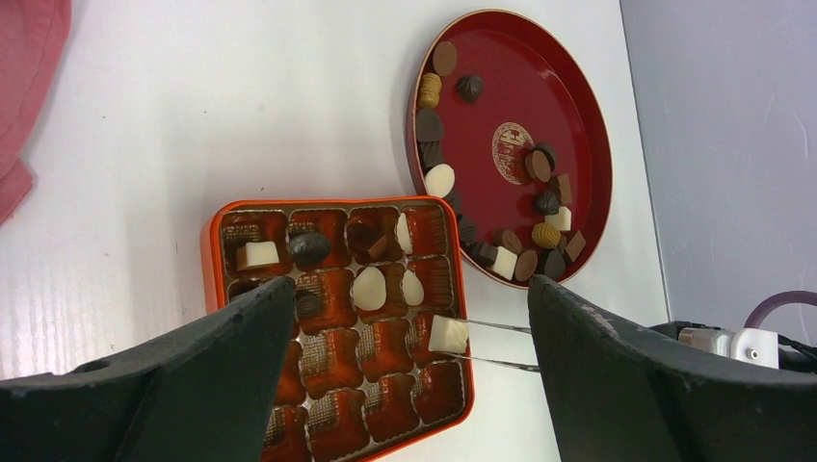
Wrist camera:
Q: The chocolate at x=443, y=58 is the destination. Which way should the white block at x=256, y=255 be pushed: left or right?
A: right
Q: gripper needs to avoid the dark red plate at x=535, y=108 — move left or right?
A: left
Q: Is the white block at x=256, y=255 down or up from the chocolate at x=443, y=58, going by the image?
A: down
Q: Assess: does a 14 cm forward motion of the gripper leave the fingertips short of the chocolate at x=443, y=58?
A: yes
